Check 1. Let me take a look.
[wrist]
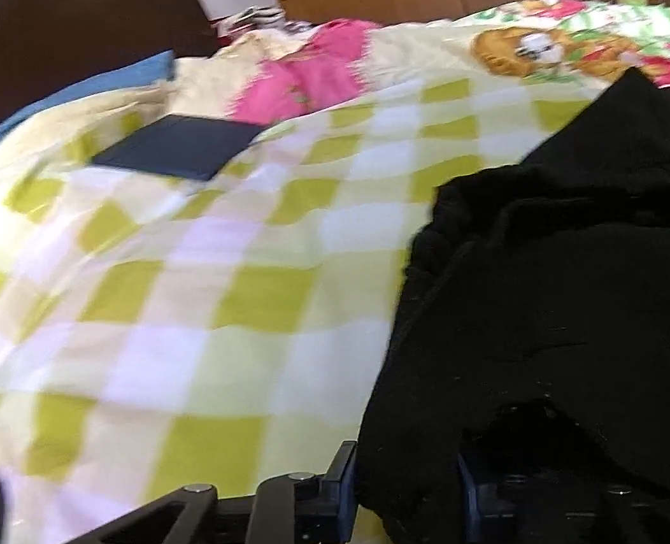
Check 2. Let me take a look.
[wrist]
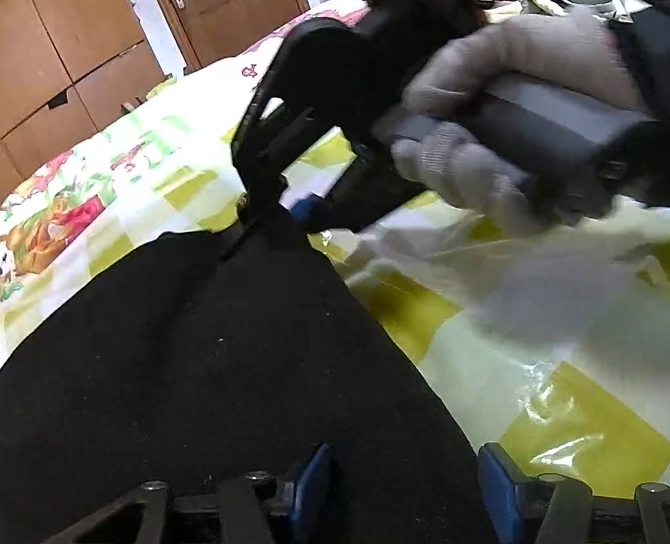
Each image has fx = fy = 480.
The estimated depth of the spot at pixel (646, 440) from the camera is 12.8 centimetres.
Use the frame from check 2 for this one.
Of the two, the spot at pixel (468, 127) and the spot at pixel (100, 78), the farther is the spot at pixel (100, 78).
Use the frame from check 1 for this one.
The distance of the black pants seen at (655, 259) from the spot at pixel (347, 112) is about 44.8 centimetres.
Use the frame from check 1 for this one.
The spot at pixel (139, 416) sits 22.5 centimetres from the camera.
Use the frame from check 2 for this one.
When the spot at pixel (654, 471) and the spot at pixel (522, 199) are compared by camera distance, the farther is the spot at pixel (522, 199).
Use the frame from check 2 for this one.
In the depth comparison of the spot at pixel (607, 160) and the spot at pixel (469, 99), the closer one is the spot at pixel (607, 160).
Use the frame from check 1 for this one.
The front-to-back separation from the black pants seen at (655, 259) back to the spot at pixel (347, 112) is 38.8 centimetres.
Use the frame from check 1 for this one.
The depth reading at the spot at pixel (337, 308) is 25.2 centimetres.
